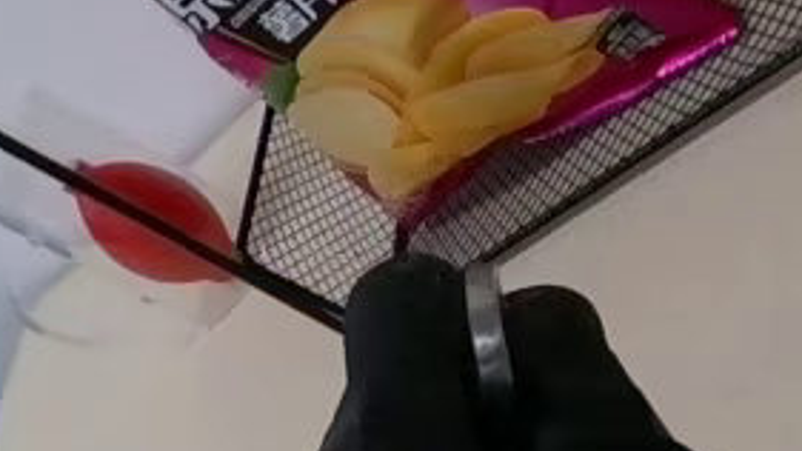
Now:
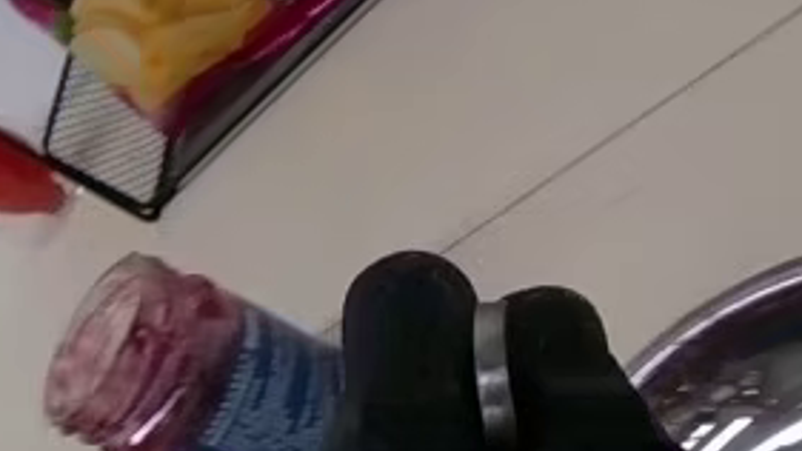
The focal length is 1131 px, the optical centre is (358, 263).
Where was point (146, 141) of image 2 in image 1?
[370, 221]
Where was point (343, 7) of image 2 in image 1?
[724, 72]
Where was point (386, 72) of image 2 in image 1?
out of view
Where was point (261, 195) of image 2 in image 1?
hidden
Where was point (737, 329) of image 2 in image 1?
out of view
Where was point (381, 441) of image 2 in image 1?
on the gripper
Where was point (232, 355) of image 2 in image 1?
out of view
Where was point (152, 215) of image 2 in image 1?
hidden
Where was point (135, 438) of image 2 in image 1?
out of view
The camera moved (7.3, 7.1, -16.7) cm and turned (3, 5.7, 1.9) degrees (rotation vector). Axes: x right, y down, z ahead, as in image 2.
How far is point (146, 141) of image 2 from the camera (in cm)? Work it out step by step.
In image 1: (370, 221)
Lens distortion: small
Corrected for the turn = (370, 221) rotated by (-3, -5.7, -1.9) degrees = (257, 282)
Shift in y = 282 − 141 = 141 px
Pixels from centre = 282 − 263 = 19 px
Depth = (focal length × move down − pixels from centre × move ahead) / shift = (1131 × 7.1 − 19 × (-16.7)) / 141 = (8030.1 − (-317.3)) / 141 = 8347.4 / 141 = 59.2 cm
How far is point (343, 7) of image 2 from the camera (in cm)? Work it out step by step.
In image 1: (724, 72)
Lens distortion: small
Corrected for the turn = (724, 72) rotated by (-3, -5.7, -1.9) degrees = (596, 127)
Shift in x = 596 − 343 = 253 px
Pixels from centre = 596 − 358 = 238 px
Depth = (focal length × move right − pixels from centre × move ahead) / shift = (1131 × 7.3 − 238 × (-16.7)) / 253 = (8256.3 − (-3974.6)) / 253 = 12230.9 / 253 = 48.3 cm
